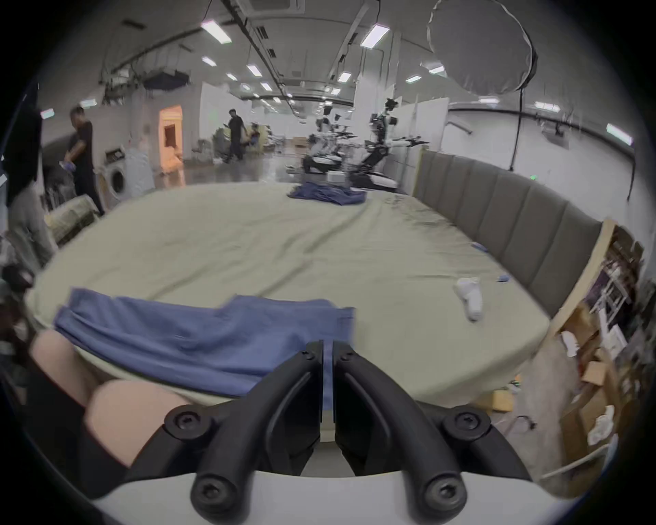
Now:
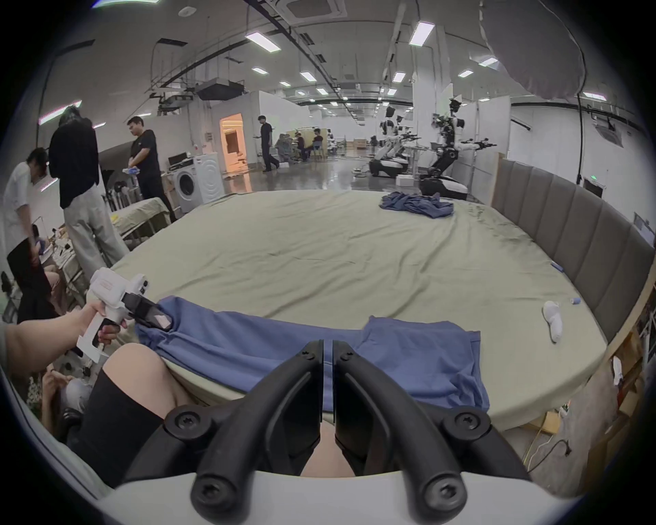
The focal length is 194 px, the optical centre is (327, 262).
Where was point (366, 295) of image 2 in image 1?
[240, 276]
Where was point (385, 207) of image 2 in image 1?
[293, 197]
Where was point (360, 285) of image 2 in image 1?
[238, 266]
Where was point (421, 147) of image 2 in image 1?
[354, 145]
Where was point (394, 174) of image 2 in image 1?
[325, 171]
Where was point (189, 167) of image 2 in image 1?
[120, 162]
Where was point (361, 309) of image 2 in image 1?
[230, 288]
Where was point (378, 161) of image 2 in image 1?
[311, 158]
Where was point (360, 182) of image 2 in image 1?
[292, 178]
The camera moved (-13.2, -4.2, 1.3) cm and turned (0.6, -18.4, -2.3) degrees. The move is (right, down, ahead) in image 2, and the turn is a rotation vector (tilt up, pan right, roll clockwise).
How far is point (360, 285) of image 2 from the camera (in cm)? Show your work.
In image 1: (238, 266)
Lens distortion: too large to triangulate
Depth ≈ 42.0 cm
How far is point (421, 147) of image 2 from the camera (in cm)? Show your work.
In image 1: (354, 145)
Lens distortion: too large to triangulate
Depth ≈ 313.1 cm
